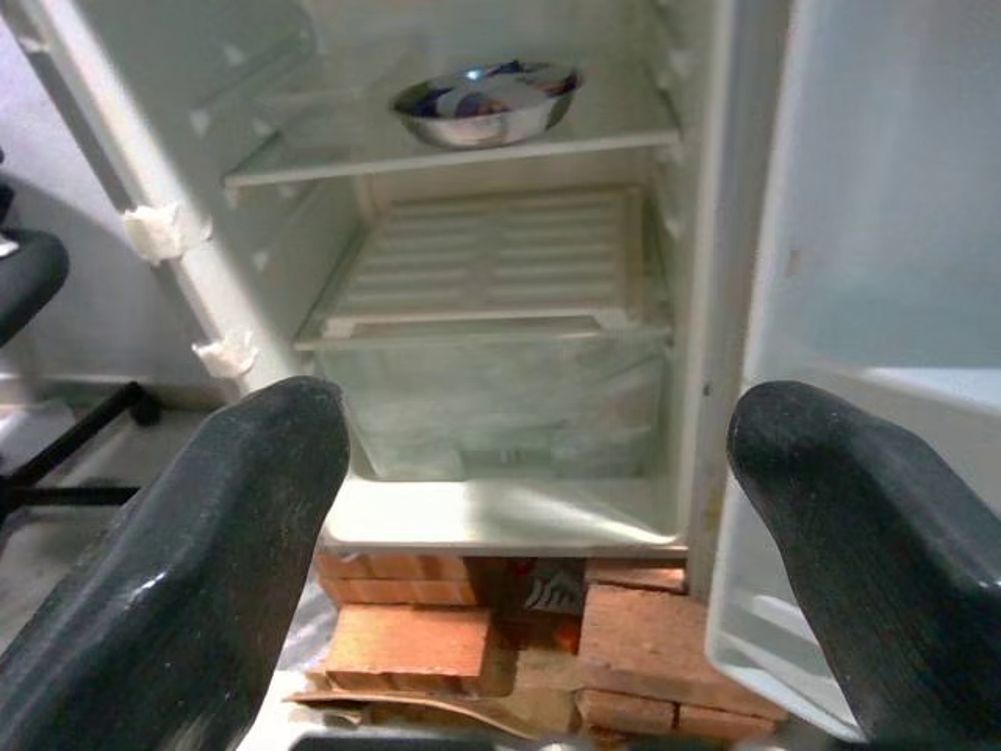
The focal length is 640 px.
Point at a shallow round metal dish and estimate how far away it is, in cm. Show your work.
Location: (502, 102)
Opposite edges: (401, 119), (574, 93)
Apparent size = √((574 − 401)² + (119 − 93)²) = 175 px
True size ≈ 13.5 cm
Distance = focal length × true size ÷ apparent size = 640 × 13.5 ÷ 175 = 49.4 cm
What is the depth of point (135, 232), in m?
0.47
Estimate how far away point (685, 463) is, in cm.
57.9
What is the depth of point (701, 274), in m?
0.45
